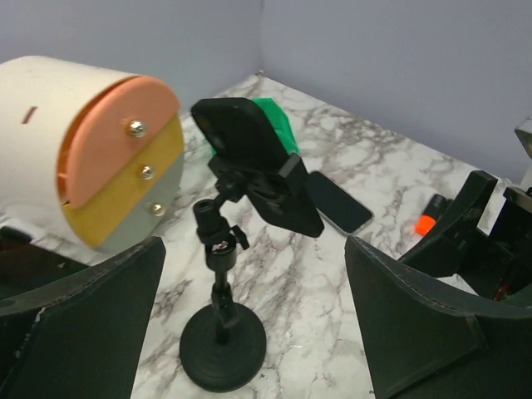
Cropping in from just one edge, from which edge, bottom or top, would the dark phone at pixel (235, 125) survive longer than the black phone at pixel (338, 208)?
Bottom.
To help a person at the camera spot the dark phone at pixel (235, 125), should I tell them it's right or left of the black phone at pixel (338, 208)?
Left.
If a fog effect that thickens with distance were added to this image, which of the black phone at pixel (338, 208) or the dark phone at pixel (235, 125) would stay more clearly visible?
The dark phone.
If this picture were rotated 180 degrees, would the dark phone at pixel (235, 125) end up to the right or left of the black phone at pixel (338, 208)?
Right.
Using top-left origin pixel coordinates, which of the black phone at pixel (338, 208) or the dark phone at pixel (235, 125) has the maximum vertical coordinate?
The black phone.
